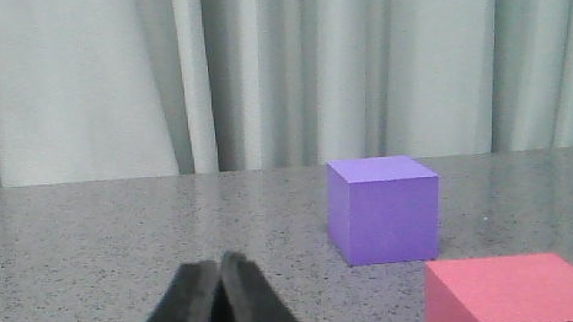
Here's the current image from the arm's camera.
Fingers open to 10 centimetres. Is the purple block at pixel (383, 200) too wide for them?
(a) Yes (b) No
(b) No

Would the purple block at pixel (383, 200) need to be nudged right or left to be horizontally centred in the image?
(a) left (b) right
(a) left

